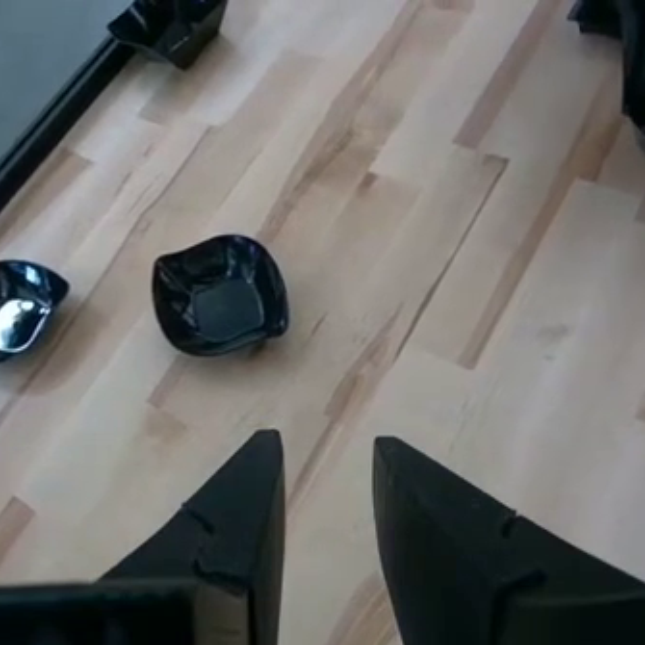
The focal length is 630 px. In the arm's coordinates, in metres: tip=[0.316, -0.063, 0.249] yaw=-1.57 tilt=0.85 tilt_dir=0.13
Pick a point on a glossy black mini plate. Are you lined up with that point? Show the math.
Glossy black mini plate: pixel (218, 282)
Where the gripper would land if it went straight down: (371, 611)
Offset right in the picture ≈ -0.087 m
Offset up in the picture ≈ 0.208 m
Picture right, in the arm's axes = (cos(yaw), sin(yaw)) = (cos(-1.57), sin(-1.57)) = (0.001, -1.000)
Picture up, in the arm's axes = (-sin(yaw), cos(yaw)) = (1.000, 0.001)
Move = offset right × picture right + offset up × picture up = -0.087 × (0.001, -1.000) + 0.208 × (1.000, 0.001) = (0.208, 0.087) m
Goal = tip + move = (0.316, -0.063) + (0.208, 0.087) = (0.524, 0.024) m
Length of the move = √(0.208² + 0.087²) = 0.225 m
Lined up (within 0.02 m)? 0.225 ≥ 0.02, so no
